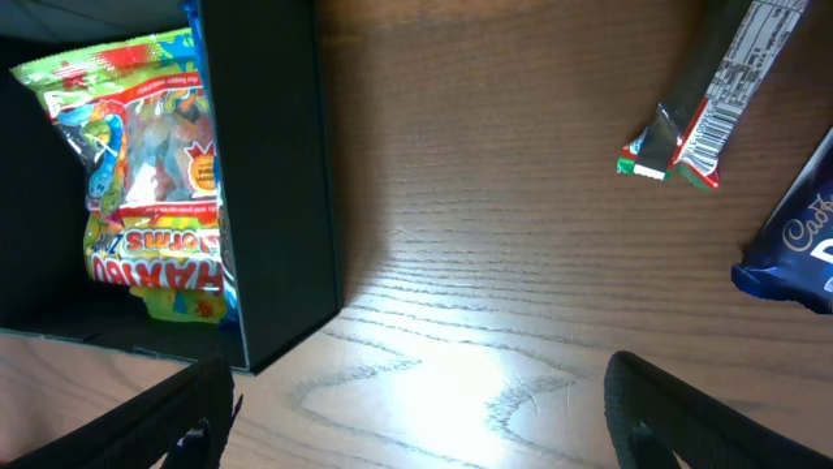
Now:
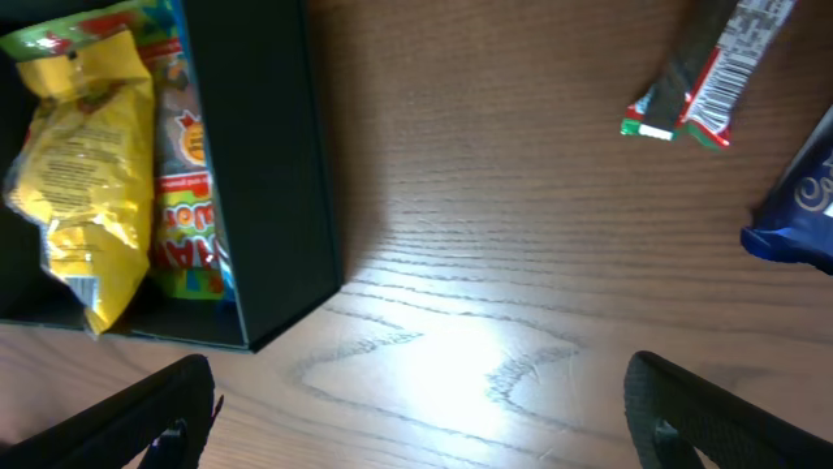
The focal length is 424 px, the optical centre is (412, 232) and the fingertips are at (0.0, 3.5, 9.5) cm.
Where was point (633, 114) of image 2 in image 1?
[627, 154]
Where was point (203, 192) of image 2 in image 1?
[209, 220]
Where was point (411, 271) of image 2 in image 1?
[412, 299]
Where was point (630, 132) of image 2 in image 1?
[625, 171]
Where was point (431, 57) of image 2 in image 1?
[435, 95]
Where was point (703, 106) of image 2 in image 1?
[693, 150]
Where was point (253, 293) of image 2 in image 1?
[256, 318]
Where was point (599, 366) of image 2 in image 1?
[596, 397]
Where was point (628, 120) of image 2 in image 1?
[622, 159]
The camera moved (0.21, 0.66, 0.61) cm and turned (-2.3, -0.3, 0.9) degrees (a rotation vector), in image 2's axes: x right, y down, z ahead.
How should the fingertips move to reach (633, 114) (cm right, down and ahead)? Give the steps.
Match in image 1: (627, 154)
Lens distortion: small
With the camera's turn undone = (627, 154) rotated by (2.3, 0.3, -0.9) degrees = (630, 133)
Shift in y = 133 - 114 = 19 px
Pixels from centre = 133 - 232 = -99 px
Depth = (focal length * move down - pixels from centre * move ahead) / shift = (424 * 0.66 - (-99) * 0.61) / 19 = (279.84 - (-60.39)) / 19 = 340.23 / 19 = 17.9 cm
Right of the camera = (x - centre x) * depth / focal length = (633 - 412) * 17.9 / 424 = 9.3 cm
Down from the camera = (y - centre y) * depth / focal length = (114 - 232) * 17.9 / 424 = -5.0 cm
Offset = (right, down, depth) - fingertips = (9.3, -5.0, 17.9) - (0.0, 3.5, 9.5) = (9.3, -8.5, 8.4) cm
Between the fingers? no
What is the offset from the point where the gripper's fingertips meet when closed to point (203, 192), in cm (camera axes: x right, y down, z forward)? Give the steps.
Match in image 1: (209, 220)
Lens distortion: small, but the point shifts too little to triangulate reliably
Estimated depth ≈ 24.6 cm
Right of the camera = (x - centre x) * depth / focal length = (203 - 412) * 24.6 / 424 = -12.1 cm
Down from the camera = (y - centre y) * depth / focal length = (192 - 232) * 24.6 / 424 = -2.3 cm
Offset = (right, down, depth) - fingertips = (-12.1, -2.3, 24.6) - (0.0, 3.5, 9.5) = (-12.1, -5.8, 15.1) cm
Between the fingers? no
